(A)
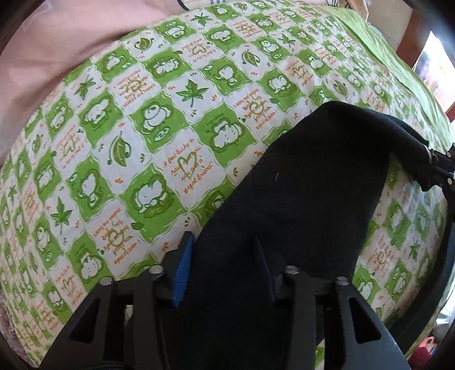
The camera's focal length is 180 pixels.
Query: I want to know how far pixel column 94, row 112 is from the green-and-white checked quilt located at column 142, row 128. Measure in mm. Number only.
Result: 56
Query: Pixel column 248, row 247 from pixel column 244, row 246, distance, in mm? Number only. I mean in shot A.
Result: 3
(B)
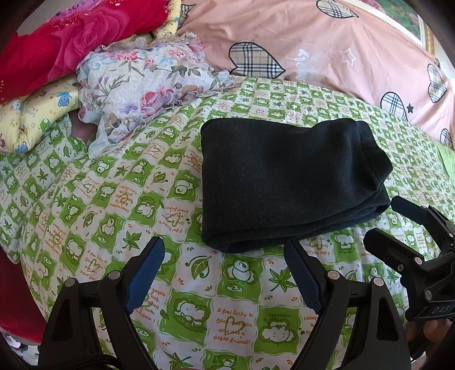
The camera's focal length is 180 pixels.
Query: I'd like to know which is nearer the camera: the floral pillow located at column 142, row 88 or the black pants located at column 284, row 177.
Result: black pants
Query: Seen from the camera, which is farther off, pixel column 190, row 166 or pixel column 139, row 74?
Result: pixel column 139, row 74
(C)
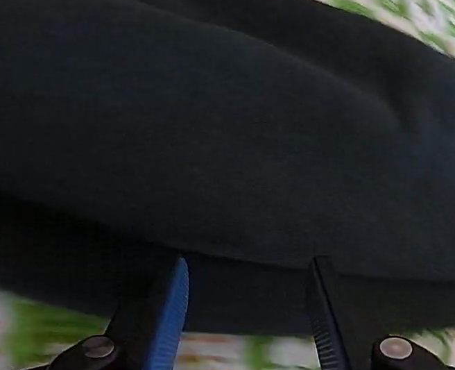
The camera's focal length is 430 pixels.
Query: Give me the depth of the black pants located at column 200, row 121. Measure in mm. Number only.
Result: 138
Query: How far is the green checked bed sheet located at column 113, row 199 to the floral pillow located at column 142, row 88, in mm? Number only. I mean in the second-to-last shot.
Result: 257
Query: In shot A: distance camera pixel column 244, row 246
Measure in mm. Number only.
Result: 111
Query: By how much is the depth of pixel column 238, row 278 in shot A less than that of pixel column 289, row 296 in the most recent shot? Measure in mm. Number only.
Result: 46
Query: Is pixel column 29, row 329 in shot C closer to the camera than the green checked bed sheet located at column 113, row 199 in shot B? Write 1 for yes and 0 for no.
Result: 1
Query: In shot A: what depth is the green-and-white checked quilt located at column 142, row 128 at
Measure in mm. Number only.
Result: 126
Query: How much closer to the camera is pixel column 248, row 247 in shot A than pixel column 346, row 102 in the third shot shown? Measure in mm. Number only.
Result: 60
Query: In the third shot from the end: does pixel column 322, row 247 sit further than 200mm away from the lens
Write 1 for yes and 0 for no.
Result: 0
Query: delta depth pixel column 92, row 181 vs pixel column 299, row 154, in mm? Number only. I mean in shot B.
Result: 47
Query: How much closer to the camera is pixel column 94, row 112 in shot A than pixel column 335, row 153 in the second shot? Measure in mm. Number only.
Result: 45
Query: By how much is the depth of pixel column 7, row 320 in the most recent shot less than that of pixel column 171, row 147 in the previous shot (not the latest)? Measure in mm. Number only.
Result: 160
